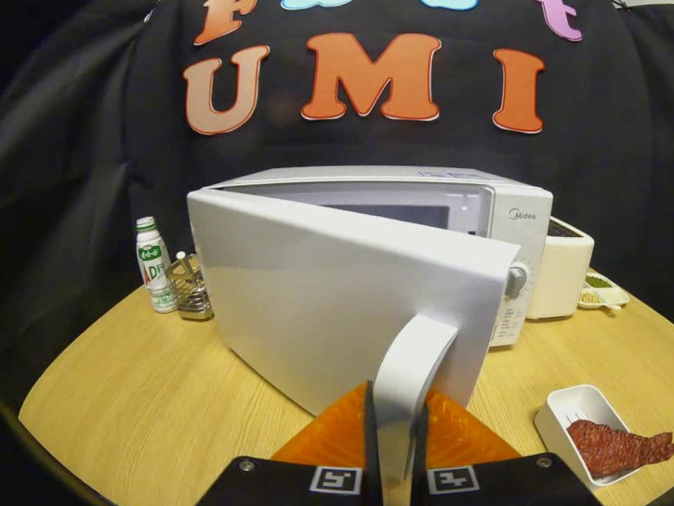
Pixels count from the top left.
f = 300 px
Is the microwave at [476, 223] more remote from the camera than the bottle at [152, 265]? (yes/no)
no

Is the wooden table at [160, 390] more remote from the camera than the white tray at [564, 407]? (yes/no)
yes

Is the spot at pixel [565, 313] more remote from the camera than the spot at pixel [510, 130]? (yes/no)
no

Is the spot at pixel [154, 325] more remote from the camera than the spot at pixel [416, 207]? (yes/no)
yes

